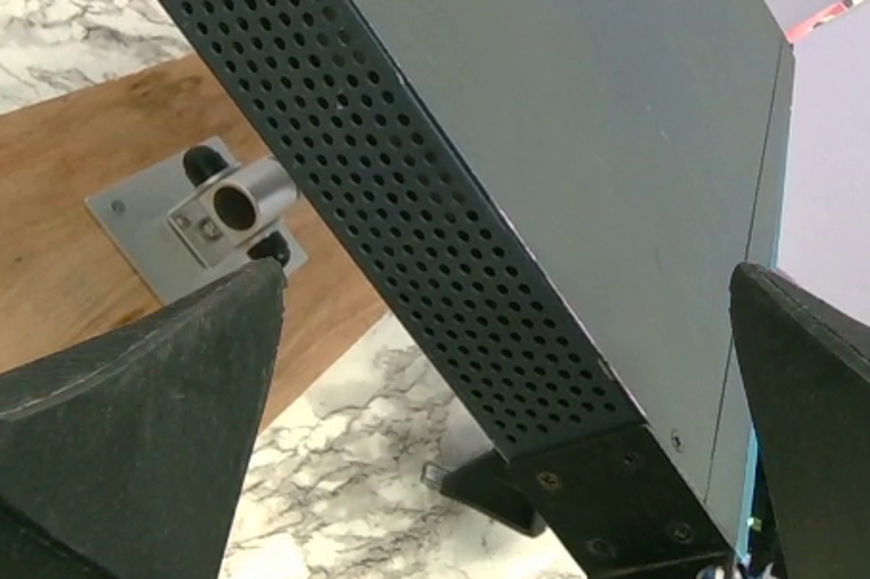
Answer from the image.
Query: Measuring the gap starting at the gripper and ending at the metal bracket at pixel (x=199, y=213), which direction would the ruler point, from the camera's view, right or left?
Result: left
Query: If a tag for the gripper must sit beside it facing the metal bracket at pixel (x=199, y=213), should it go on the gripper's left or right side?
Result: left
